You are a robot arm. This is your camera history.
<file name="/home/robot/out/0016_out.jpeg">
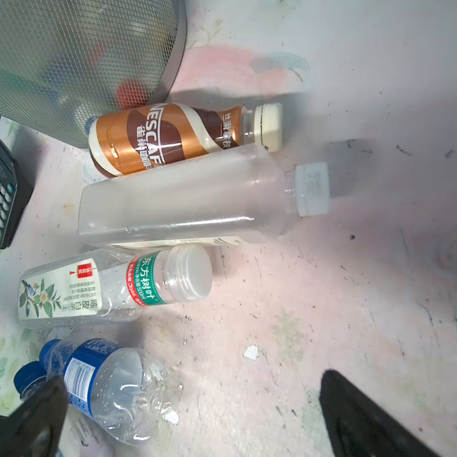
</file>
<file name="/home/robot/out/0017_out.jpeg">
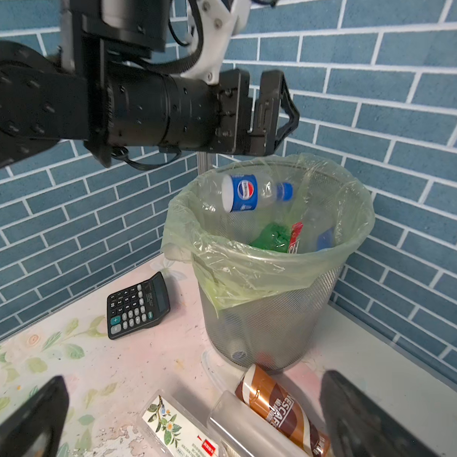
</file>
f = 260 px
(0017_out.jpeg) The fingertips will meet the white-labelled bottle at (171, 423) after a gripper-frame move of 1 in to the left, 12 in down and 6 in forward.
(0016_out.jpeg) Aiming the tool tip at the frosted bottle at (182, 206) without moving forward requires 0 in to the left and 1 in up.
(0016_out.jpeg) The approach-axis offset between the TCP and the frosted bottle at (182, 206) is 4 in.
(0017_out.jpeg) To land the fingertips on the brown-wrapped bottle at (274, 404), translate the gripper 5 in to the right, 11 in down and 7 in forward.
